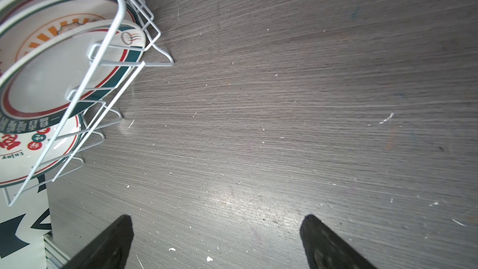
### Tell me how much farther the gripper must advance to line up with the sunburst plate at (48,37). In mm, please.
102 mm

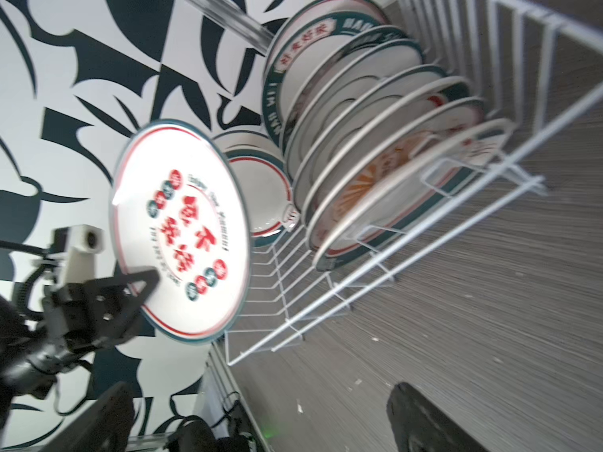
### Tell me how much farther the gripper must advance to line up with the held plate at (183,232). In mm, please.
179 mm

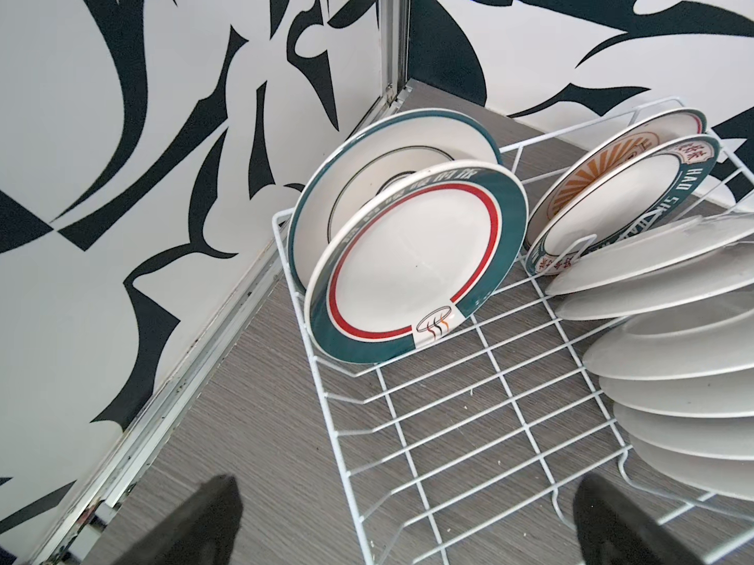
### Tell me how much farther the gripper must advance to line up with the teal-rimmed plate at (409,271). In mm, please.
217 mm

